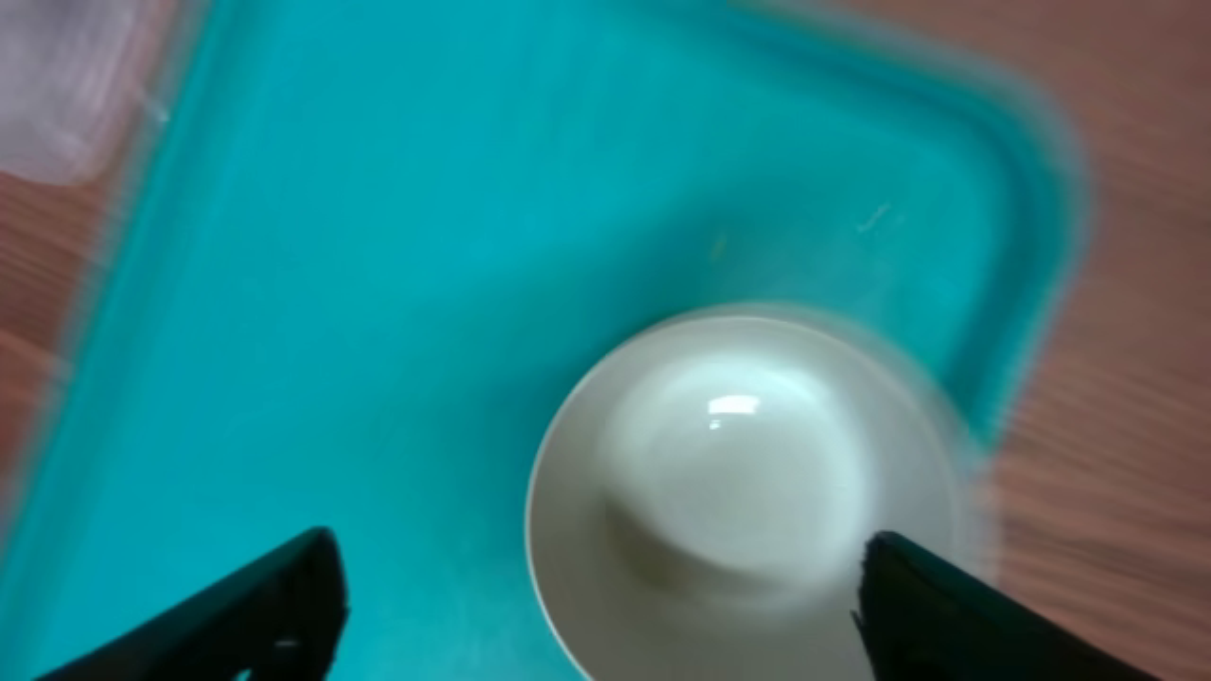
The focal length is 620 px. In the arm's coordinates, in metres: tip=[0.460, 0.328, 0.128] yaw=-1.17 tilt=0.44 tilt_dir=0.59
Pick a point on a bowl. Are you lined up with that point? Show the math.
Bowl: at (744, 496)
Where the gripper would land: (631, 442)
Offset right in the picture ≈ 0.039 m
Offset up in the picture ≈ -0.019 m
Picture right, in the arm's axes = (cos(yaw), sin(yaw)) = (cos(-1.17), sin(-1.17)) = (0.390, -0.921)
Picture up, in the arm's axes = (-sin(yaw), cos(yaw)) = (0.921, 0.390)
Move = offset right * picture right + offset up * picture up = 0.039 * (0.390, -0.921) + (-0.019) * (0.921, 0.390) = (-0.002, -0.043) m
New position = tip + move = (0.460, 0.328) + (-0.002, -0.043) = (0.458, 0.285) m
Length of the move = sqrt((-0.002)^2 + (-0.043)^2) = 0.043 m
Lined up (within 0.02 m)? 0.043 >= 0.02, so no
